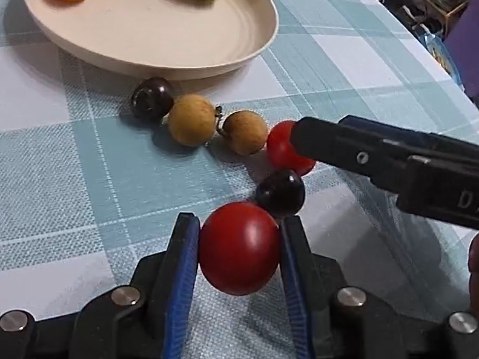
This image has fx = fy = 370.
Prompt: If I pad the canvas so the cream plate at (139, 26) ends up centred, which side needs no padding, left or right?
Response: right

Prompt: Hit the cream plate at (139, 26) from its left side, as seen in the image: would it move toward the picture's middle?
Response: yes

